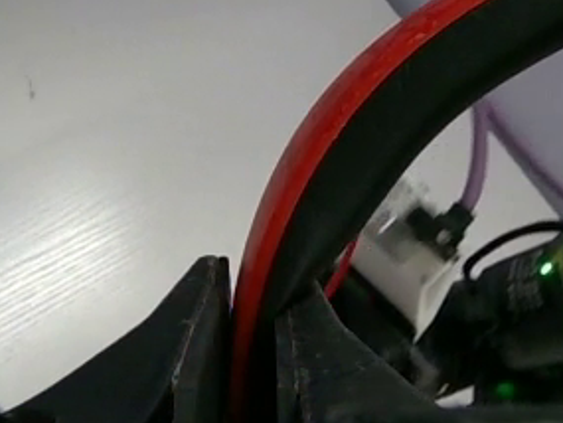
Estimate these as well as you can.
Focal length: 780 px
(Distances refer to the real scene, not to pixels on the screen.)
Point (155, 350) is how far from point (554, 313)?
=> I'd say 288 millimetres.
How far would I have to move to get from point (303, 327) to point (54, 105) in a straight line?
=> ~578 millimetres
Tell me how much more distant point (91, 121) is than point (554, 313).
=> Approximately 305 millimetres.
Give an estimate of the distance between point (319, 356) and point (91, 121).
=> Estimated: 589 millimetres.
At what distance from the camera does point (319, 356) appear?
=> About 95 millimetres from the camera.
the depth at point (303, 327)?
=> It's about 106 millimetres away.
I'd like the distance from the camera to point (54, 105).
=> Its depth is about 642 millimetres.
For this image, determine the depth of point (155, 350).
=> Close to 96 millimetres.
